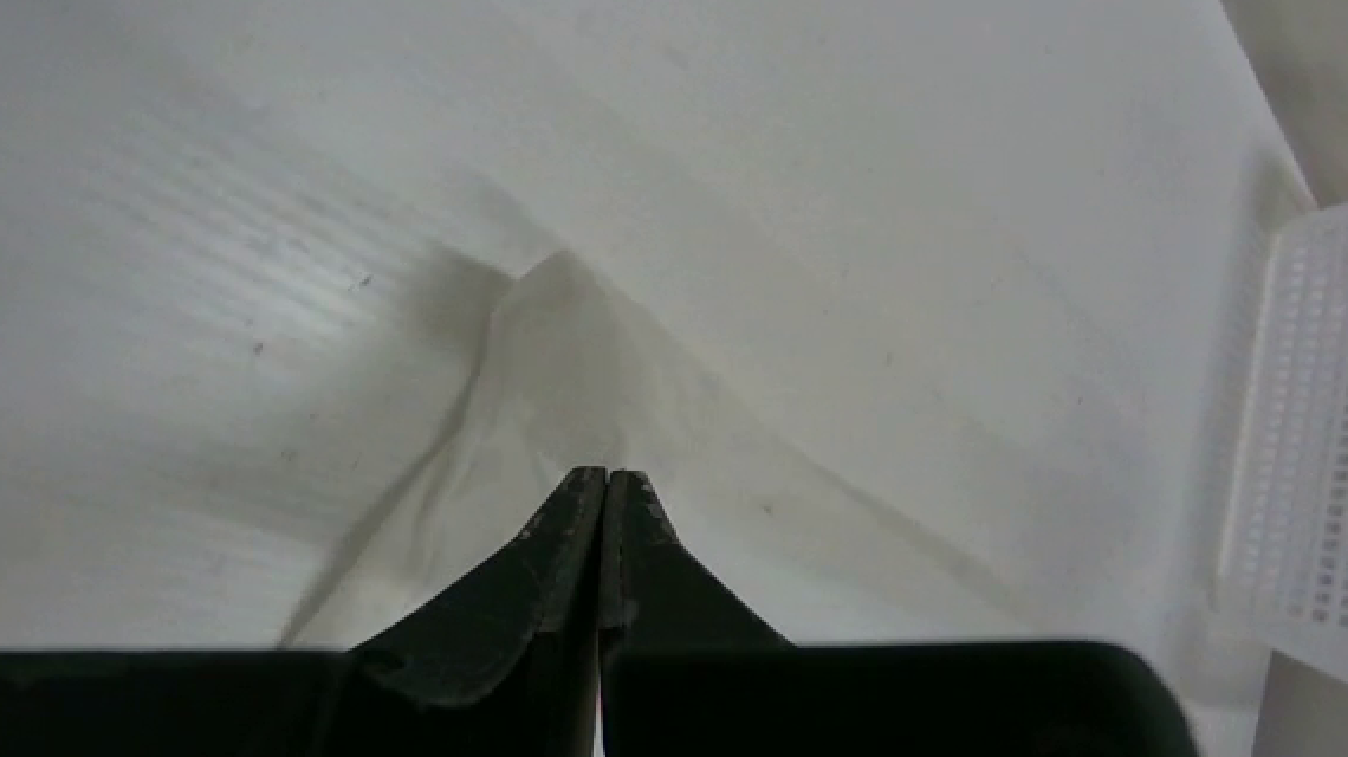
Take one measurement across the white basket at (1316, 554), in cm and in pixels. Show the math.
True size ≈ 29.0 cm
Opposite edges: (1313, 214), (1313, 665)
Size in pixels = 665 - 214 = 451 px
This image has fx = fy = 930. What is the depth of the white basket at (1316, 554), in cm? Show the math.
Depth = focal length * true size / size in pixels = 930 * 29.0 / 451 = 59.8 cm
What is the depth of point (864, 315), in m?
0.329
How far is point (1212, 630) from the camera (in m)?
0.598
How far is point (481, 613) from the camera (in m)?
0.086
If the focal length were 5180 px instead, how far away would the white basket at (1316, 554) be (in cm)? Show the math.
Depth = focal length * true size / size in pixels = 5180 * 29.0 / 451 = 333.1 cm
